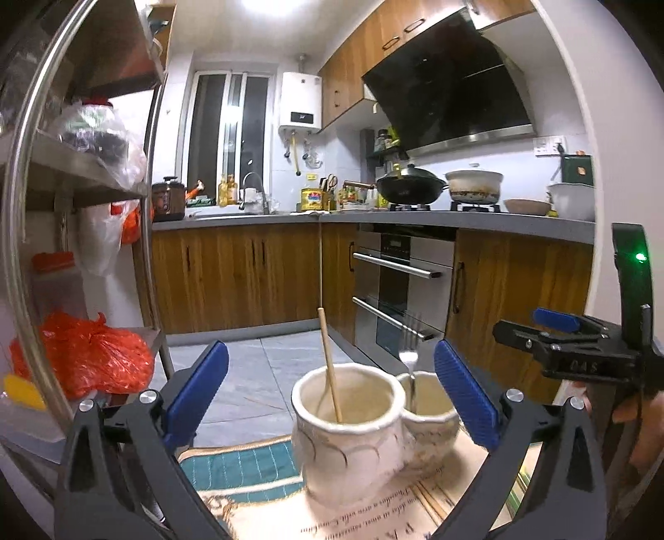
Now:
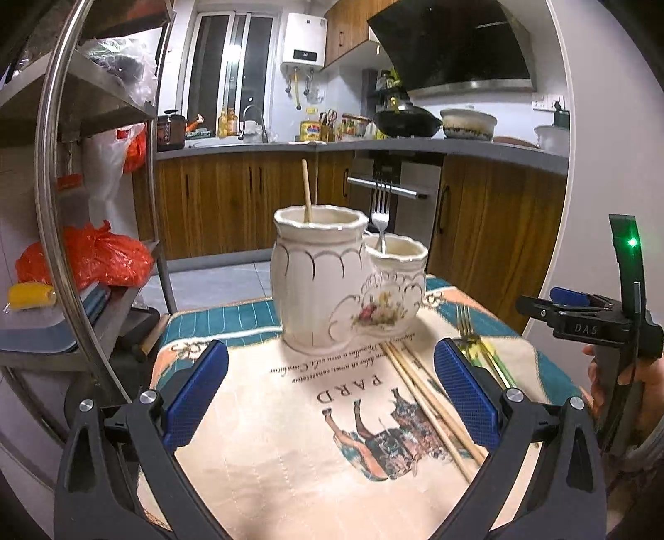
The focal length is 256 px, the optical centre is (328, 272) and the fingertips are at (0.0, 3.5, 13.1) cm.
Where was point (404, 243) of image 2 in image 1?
[435, 381]
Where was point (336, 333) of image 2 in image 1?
[368, 496]
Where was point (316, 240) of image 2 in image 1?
[347, 438]
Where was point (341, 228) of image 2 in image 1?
[377, 427]
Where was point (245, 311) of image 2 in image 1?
[262, 458]
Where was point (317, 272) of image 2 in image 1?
[349, 464]
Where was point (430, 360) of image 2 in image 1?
[460, 493]
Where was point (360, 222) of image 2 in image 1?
[397, 409]
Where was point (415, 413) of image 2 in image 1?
out of view
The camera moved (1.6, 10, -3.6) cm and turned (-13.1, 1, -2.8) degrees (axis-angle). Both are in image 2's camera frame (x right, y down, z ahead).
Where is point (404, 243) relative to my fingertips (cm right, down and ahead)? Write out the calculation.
Same point in image 1: (435, 381)
Lens distortion: too large to triangulate
Estimated depth: about 29.9 cm
Right of the camera: about 9.1 cm
Down from the camera: about -3.5 cm
From the fingertips = (right, down, depth) - fingertips = (9.1, -3.5, 29.9) - (0.0, 3.5, 13.1) = (9.1, -7.0, 16.8) cm
Between the fingers? no
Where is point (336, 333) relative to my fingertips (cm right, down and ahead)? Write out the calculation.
Same point in image 1: (368, 496)
Lens distortion: too large to triangulate
Estimated depth: about 23.4 cm
Right of the camera = (x - centre x) * depth / focal length = (336 - 328) * 23.4 / 256 = 0.7 cm
Down from the camera = (y - centre y) * depth / focal length = (333 - 272) * 23.4 / 256 = 5.6 cm
From the fingertips = (right, down, depth) - fingertips = (0.7, 5.6, 23.4) - (0.0, 3.5, 13.1) = (0.7, 2.1, 10.3) cm
Between the fingers? no
